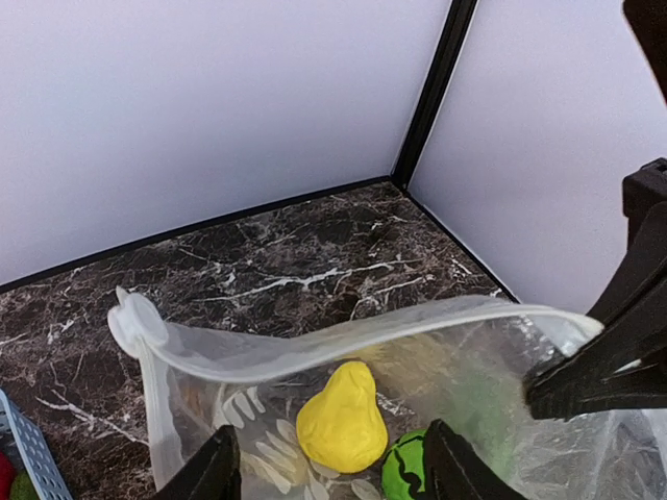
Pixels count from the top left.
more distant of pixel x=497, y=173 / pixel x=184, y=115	pixel x=497, y=173
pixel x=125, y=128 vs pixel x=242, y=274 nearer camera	pixel x=125, y=128
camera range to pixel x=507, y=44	46.4 centimetres
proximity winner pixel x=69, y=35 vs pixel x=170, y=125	pixel x=69, y=35
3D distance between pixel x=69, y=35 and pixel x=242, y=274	35.6 centimetres
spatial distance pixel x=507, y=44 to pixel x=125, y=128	57.6 centimetres
